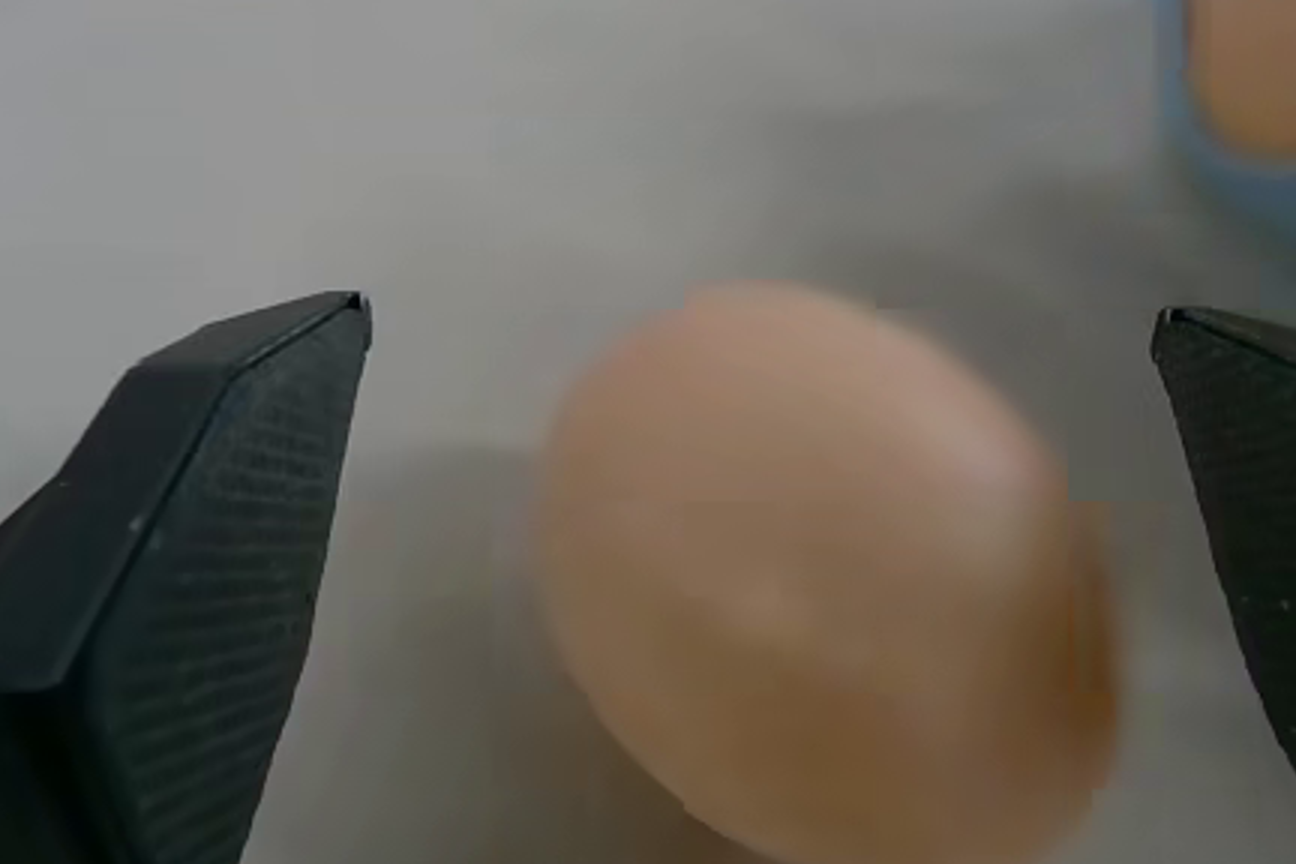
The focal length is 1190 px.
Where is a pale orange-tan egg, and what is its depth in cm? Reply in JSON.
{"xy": [826, 598], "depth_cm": 8.2}
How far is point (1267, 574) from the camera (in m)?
0.083
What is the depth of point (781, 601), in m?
0.083
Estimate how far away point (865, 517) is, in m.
0.082
